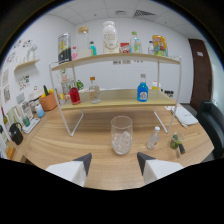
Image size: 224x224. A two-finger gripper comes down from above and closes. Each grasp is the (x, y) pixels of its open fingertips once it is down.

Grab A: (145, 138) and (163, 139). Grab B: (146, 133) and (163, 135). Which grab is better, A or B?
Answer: B

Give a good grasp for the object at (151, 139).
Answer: [[148, 132], [160, 138]]

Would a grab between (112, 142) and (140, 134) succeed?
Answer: No

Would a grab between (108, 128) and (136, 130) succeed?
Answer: Yes

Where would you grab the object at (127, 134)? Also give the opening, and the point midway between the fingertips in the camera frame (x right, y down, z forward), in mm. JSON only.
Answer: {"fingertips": [[108, 130], [135, 129]], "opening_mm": 83, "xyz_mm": [30, 52, 261]}

